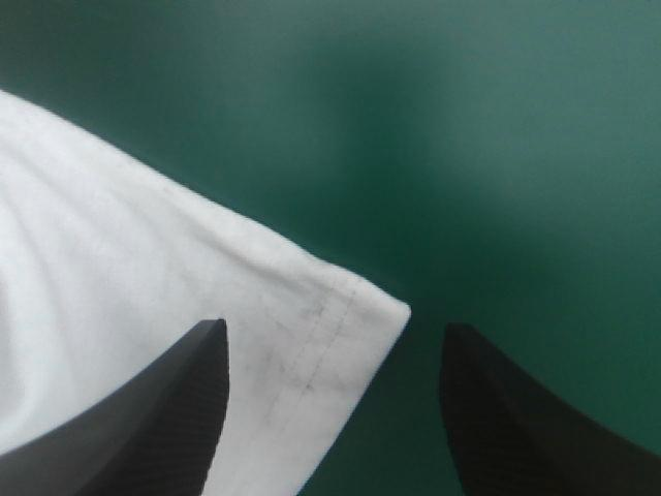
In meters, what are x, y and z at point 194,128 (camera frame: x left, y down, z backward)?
(0.036, -0.026, -0.136)

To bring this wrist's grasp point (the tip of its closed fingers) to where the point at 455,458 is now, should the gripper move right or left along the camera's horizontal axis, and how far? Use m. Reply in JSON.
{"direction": "right", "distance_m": 0.026}

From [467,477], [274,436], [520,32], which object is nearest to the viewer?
[467,477]

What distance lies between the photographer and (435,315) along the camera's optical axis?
0.142 metres

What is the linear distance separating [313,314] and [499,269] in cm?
5.2

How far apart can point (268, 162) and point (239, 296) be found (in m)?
0.039

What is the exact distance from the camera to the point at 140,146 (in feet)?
0.455

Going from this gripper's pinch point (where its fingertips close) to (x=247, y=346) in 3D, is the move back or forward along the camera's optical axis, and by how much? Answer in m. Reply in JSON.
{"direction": "forward", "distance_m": 0.025}

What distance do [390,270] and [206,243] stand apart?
0.052 m

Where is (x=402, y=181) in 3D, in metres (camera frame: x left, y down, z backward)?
(-0.019, -0.011, -0.135)

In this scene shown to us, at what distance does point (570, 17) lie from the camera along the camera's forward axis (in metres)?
0.123

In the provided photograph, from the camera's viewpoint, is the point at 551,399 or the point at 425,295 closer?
the point at 551,399

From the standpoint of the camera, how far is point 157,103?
0.446 ft

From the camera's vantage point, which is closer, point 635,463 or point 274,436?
point 635,463

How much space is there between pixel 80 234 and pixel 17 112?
3.6 centimetres

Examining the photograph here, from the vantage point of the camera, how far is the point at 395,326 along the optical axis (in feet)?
0.470

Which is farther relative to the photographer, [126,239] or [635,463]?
[126,239]

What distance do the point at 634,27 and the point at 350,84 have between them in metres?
0.068

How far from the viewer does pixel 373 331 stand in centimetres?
14.5

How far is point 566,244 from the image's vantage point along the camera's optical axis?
13.5cm

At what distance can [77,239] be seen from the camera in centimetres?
14.2

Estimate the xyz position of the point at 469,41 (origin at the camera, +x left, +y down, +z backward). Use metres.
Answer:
(-0.034, -0.045, -0.126)

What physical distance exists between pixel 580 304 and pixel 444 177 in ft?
0.166

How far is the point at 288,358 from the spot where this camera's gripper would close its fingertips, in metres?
0.030

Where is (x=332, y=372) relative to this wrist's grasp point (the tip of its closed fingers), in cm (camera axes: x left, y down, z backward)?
(0.1, 1.1, -2.6)

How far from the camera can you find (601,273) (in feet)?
0.444

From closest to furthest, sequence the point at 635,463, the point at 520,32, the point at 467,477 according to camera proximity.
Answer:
1. the point at 635,463
2. the point at 467,477
3. the point at 520,32
